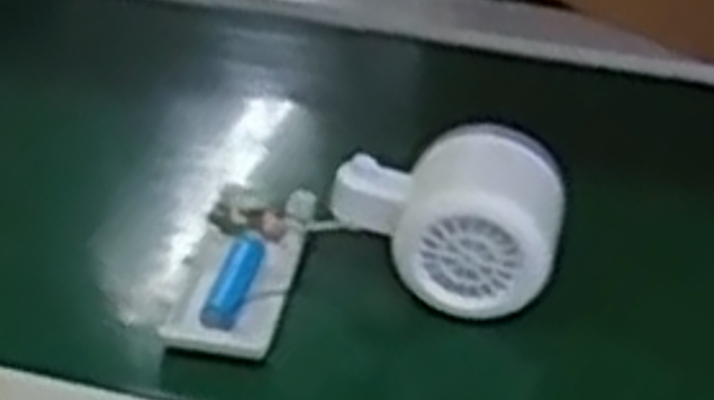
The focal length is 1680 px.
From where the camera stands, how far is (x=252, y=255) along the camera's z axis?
658mm

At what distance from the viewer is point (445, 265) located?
2.047 ft

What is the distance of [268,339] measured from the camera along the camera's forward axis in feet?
2.04

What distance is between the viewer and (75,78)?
3.853ft

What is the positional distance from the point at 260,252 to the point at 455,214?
87 millimetres

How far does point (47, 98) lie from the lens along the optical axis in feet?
3.90

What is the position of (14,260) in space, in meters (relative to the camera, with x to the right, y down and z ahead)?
(-0.256, 0.045, 1.241)

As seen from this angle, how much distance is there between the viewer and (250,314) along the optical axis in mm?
625

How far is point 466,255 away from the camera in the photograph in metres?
0.62

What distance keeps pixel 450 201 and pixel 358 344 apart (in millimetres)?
67

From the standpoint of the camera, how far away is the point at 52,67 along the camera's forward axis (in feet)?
3.85

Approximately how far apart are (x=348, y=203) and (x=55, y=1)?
0.57 meters

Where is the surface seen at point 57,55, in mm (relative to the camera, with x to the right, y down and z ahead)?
(-210, -102, 1172)

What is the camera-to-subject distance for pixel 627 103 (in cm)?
79.0

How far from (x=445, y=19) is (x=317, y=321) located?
0.26 metres

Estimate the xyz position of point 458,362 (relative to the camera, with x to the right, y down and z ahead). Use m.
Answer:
(0.039, 0.063, 0.654)
